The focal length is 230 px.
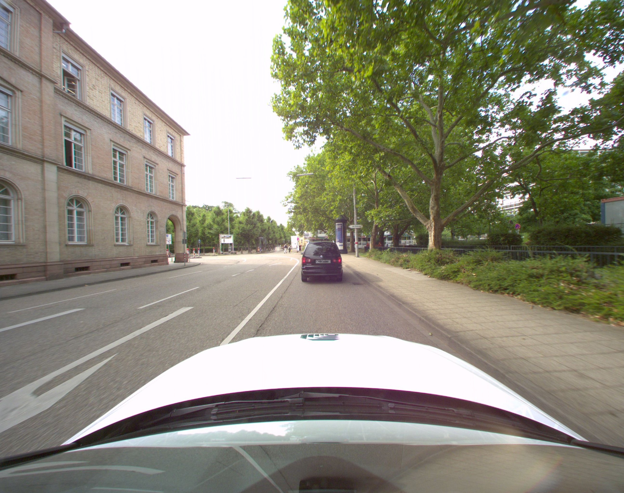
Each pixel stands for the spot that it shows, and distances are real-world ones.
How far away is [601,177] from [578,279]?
10.9 meters

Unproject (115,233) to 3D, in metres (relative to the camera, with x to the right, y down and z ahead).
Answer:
(-13.76, -0.77, 15.98)

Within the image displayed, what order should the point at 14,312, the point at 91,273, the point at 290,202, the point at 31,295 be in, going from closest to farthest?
the point at 14,312 → the point at 31,295 → the point at 91,273 → the point at 290,202

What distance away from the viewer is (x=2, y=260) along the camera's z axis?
9932 mm

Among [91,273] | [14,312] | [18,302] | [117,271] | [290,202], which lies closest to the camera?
[14,312]

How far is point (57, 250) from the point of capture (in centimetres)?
1199

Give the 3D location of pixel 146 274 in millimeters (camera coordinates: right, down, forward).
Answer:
(-10630, 1788, 14566)

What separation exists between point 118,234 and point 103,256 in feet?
7.11

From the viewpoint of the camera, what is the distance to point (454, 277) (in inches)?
307

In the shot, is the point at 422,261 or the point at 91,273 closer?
the point at 422,261

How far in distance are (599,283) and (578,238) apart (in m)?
8.99

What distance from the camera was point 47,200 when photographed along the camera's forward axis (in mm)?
11575

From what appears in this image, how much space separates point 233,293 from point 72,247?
486 inches

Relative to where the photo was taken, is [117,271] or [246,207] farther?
[246,207]

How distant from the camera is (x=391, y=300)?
6.36m

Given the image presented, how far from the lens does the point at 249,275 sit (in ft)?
40.1

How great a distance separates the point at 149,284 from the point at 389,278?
985 centimetres

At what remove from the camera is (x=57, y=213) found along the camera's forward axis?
473 inches

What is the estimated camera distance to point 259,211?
56240 mm

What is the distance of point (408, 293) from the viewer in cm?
650

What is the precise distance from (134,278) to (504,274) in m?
16.9

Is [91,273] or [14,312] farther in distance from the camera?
[91,273]

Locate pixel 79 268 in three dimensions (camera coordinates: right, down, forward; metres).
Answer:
(-14.00, 1.37, 13.79)
